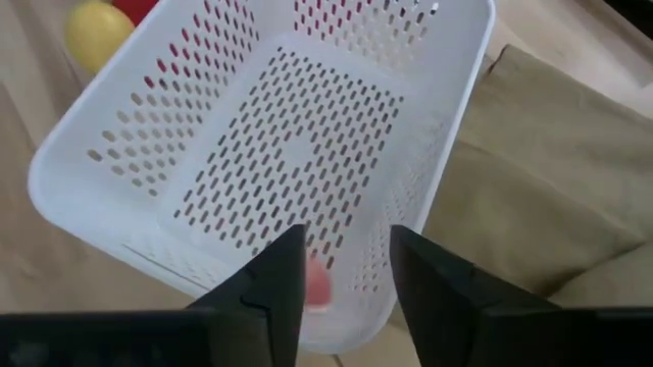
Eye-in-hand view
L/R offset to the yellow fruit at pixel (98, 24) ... left 155 mm
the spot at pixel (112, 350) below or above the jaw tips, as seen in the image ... below
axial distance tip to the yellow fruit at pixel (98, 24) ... 135 mm
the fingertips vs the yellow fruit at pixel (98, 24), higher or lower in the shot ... lower
